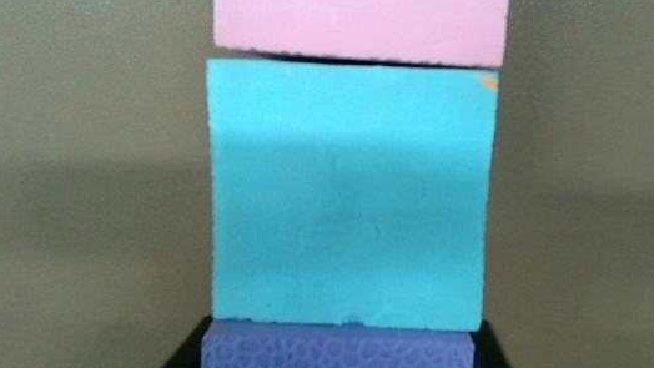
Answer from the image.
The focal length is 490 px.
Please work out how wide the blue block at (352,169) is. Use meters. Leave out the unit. 0.059
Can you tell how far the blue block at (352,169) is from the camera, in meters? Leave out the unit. 0.104
